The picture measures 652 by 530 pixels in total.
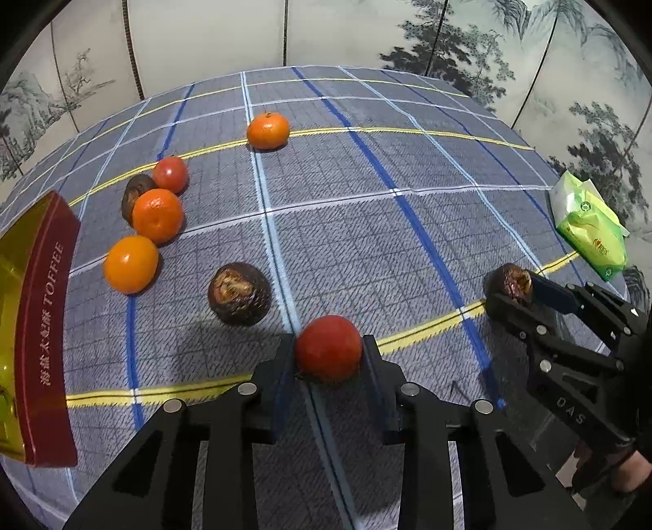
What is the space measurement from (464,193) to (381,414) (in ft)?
0.711

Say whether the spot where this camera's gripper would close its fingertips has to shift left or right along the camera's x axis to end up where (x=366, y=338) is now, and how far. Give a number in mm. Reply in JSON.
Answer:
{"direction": "right", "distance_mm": 18}

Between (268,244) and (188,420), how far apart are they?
11.8cm

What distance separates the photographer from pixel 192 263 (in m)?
0.146

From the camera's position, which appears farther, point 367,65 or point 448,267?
point 367,65

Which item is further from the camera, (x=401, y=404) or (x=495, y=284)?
(x=495, y=284)

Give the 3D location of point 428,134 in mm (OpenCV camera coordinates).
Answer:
(129, -179, 261)

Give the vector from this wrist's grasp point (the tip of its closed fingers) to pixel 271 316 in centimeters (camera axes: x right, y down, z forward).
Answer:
(-3.0, -1.2, 0.4)

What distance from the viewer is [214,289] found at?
0.119 meters

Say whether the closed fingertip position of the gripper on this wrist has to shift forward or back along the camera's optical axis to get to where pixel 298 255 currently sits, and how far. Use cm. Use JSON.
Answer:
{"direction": "forward", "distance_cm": 2.4}

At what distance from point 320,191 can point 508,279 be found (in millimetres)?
152

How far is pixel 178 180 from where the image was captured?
0.164 metres

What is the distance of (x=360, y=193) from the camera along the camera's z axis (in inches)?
7.43

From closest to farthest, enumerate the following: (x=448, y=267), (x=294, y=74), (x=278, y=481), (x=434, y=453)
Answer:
(x=434, y=453) → (x=278, y=481) → (x=448, y=267) → (x=294, y=74)

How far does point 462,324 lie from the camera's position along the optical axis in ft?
0.458

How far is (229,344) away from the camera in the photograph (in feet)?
0.406

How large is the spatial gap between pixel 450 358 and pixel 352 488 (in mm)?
91

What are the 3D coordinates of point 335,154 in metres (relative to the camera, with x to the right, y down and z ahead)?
(0.009, -0.112, 0.213)

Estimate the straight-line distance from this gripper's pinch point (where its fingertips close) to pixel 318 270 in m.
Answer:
0.043

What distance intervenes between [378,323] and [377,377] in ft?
0.188

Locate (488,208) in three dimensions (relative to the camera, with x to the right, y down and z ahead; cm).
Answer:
(15.7, -6.4, 19.9)

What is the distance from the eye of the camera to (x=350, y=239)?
16.5 centimetres

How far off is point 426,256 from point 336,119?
202 millimetres

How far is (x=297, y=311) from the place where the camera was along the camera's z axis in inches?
5.40

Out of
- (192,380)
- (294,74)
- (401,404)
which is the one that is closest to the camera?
(401,404)

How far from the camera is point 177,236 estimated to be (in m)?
0.156

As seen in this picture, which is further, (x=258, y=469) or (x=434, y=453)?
(x=258, y=469)
